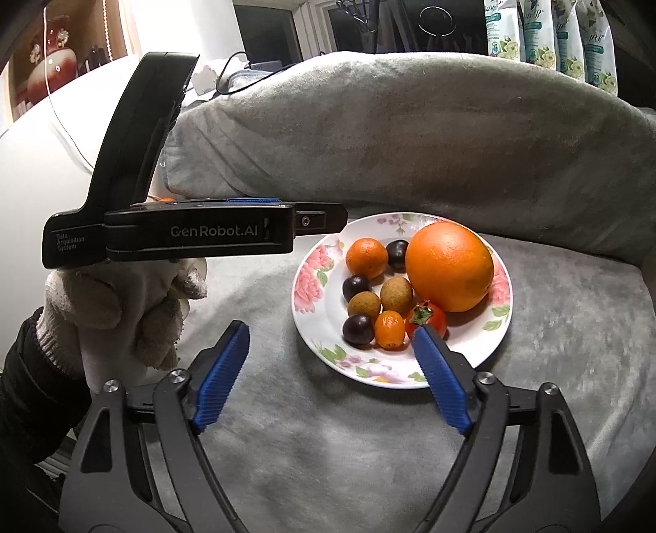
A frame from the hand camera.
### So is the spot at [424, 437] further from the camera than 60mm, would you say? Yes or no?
Yes.

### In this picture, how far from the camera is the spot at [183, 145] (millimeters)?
388mm.

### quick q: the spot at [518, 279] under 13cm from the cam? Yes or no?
No.

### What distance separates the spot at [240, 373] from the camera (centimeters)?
18.5cm.

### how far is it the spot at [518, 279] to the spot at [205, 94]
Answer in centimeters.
55.0cm.

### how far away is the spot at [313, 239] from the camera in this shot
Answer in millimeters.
300mm.

